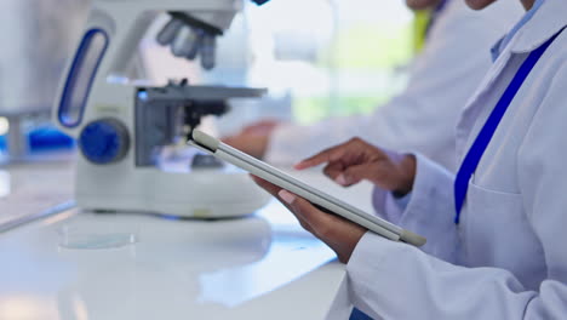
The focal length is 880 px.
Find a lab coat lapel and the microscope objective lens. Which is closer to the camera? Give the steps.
Lab coat lapel: pixel (477, 103), depth ≈ 96.1 cm
Microscope objective lens: pixel (208, 52), depth ≈ 105.8 cm
Comparison: 96.1 < 105.8
Closer: lab coat lapel
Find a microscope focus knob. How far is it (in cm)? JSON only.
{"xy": [104, 141], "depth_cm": 100.7}
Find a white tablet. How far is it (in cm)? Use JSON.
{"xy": [303, 190], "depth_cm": 80.6}
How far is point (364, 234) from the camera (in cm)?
82.5
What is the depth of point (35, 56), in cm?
131.2
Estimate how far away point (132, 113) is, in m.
1.03
